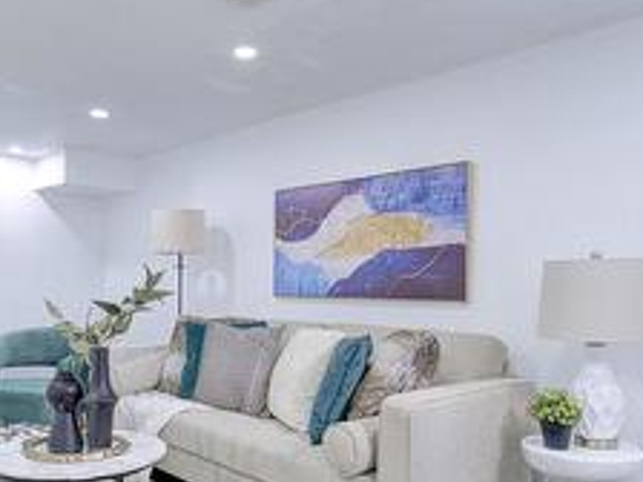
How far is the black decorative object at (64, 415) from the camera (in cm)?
229.3
